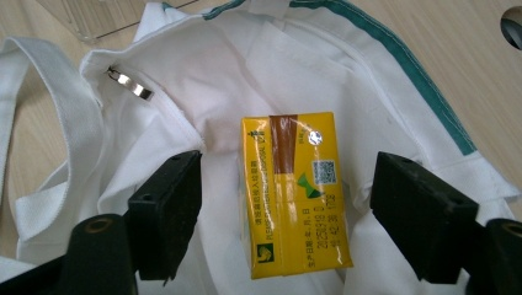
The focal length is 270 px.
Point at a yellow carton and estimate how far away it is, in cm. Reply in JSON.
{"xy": [292, 213], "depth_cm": 10.3}
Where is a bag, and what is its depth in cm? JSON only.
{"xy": [257, 58], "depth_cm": 19.8}
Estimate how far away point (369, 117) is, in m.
0.17
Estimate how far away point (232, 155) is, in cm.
21.5
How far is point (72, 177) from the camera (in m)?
0.15
